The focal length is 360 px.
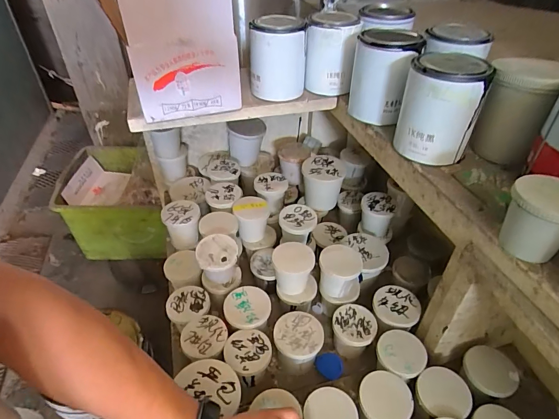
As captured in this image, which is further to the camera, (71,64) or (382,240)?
(71,64)

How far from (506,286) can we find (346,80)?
47.1cm

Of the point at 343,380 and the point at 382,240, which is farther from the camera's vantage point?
the point at 382,240

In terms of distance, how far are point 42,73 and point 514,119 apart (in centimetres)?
263.8

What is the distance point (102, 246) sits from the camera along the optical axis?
1.275 m

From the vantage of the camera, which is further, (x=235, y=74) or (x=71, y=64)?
(x=71, y=64)

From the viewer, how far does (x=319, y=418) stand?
486 mm

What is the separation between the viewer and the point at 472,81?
0.458 metres

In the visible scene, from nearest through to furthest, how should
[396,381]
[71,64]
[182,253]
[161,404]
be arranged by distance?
[161,404] → [396,381] → [182,253] → [71,64]

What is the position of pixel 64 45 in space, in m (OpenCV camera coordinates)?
(-0.654, -0.498, 1.095)

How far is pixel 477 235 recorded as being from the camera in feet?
1.446

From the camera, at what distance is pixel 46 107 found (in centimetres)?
236.8

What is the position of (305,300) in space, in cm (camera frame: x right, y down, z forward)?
(4.6, 16.0, 63.0)

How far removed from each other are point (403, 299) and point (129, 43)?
0.593 meters

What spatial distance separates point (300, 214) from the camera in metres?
0.699

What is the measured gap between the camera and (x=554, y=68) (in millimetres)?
488

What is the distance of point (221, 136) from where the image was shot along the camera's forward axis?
897 mm

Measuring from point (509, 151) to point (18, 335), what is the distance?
622mm

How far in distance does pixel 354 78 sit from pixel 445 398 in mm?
529

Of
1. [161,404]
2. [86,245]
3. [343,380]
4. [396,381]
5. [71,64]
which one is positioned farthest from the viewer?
[86,245]

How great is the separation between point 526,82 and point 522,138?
0.080 metres

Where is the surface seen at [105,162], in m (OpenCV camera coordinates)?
(-0.661, -0.180, 1.375)

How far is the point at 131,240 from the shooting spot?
1.259m
